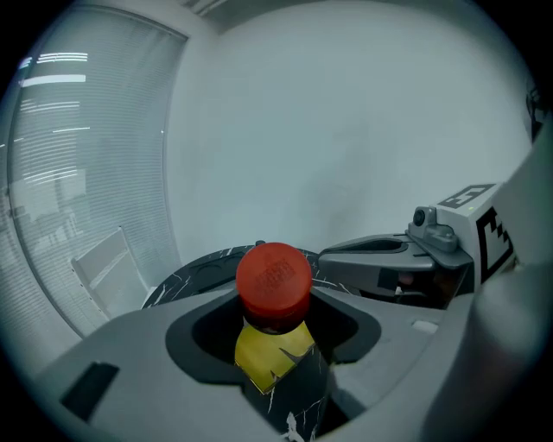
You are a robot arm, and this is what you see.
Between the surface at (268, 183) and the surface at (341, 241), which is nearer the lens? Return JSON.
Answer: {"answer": "surface at (341, 241)"}
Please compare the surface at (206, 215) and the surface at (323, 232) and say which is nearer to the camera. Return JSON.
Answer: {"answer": "surface at (323, 232)"}
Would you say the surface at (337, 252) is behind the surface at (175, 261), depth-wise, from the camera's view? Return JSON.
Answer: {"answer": false}
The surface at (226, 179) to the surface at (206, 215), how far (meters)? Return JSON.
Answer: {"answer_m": 0.337}
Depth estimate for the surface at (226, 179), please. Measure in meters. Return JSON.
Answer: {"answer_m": 0.817}
